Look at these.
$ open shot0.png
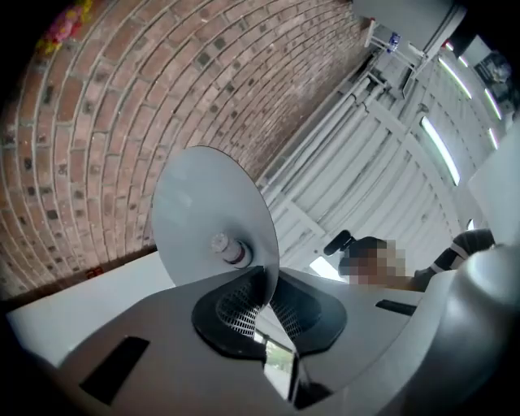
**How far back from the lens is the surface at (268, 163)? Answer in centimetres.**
I'd estimate 132.8 cm.

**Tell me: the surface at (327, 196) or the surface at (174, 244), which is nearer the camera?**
Closer: the surface at (174, 244)

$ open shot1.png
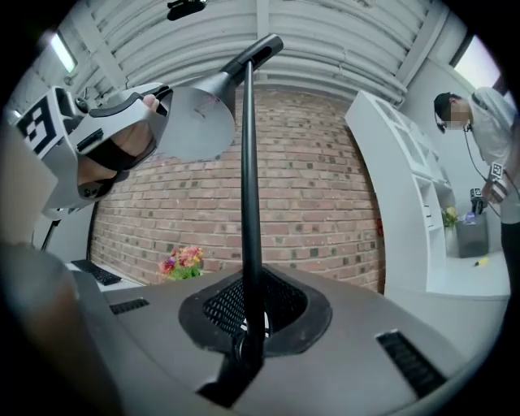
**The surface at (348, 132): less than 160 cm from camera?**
yes

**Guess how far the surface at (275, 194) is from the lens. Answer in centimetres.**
I'd estimate 60.7 cm.

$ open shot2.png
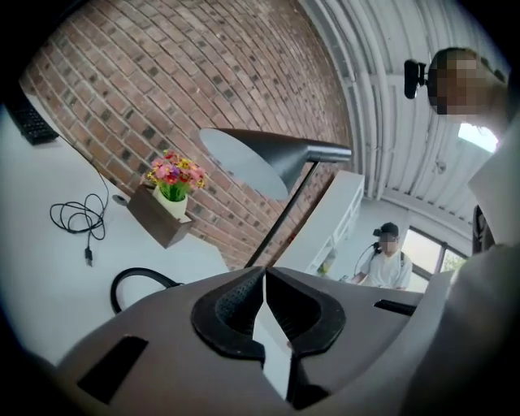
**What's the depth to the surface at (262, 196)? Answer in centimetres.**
Estimated at 71.9 cm.

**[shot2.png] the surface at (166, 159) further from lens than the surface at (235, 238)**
no

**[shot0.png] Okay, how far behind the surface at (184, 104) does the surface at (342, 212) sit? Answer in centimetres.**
By about 123.2 cm.

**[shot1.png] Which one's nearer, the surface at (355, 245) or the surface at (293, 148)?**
The surface at (355, 245) is closer to the camera.

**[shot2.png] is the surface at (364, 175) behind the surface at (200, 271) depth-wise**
yes

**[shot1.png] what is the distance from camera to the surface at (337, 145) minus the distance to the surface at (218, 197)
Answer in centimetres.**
About 11.3 cm further away.

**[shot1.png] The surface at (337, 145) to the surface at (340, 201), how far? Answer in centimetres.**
About 42.3 cm apart.

